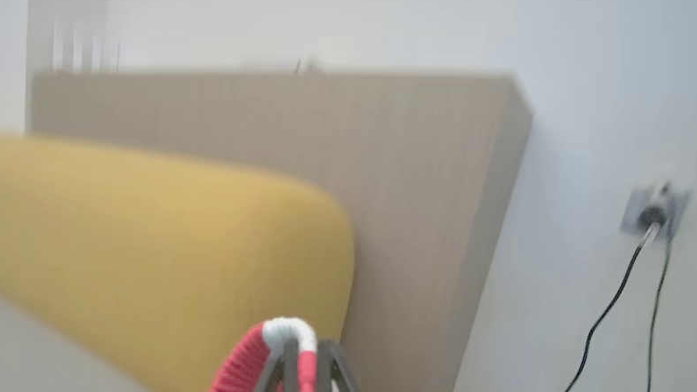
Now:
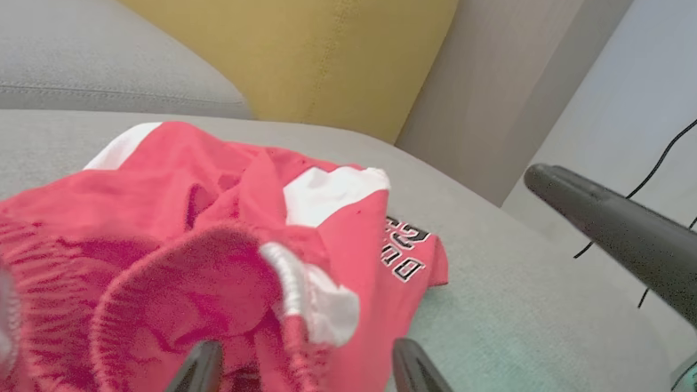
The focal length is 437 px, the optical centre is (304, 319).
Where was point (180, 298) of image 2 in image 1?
out of view
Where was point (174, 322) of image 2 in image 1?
out of view
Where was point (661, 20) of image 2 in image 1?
[540, 233]
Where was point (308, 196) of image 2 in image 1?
out of view
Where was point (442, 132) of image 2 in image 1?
[375, 372]
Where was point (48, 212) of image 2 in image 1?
out of view
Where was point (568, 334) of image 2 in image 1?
out of view
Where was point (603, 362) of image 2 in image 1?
out of view
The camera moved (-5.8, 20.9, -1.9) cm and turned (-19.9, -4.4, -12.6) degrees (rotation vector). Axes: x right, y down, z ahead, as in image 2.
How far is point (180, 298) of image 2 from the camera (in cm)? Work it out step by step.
Same point in image 1: out of view, so can't triangulate
Depth by eye ~ 12.5 cm
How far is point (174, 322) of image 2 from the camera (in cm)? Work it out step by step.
Same point in image 1: out of view, so can't triangulate
Depth by eye ~ 13.1 cm
